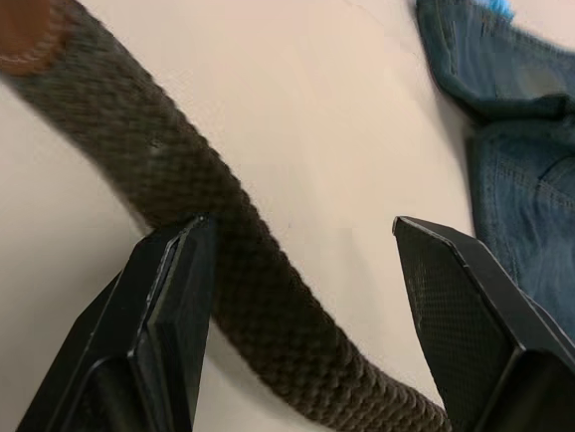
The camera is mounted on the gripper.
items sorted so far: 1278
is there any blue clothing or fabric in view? yes, there's some blue fabric on the right side.
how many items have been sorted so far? 1278 items
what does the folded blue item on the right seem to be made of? denim, by the look of it
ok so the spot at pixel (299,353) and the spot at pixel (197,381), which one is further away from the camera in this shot Probably the spot at pixel (299,353).
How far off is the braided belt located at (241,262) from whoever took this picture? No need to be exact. That's 9 cm.
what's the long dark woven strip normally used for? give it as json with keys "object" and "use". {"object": "woven belt", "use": "worn around the waist to hold up trousers"}
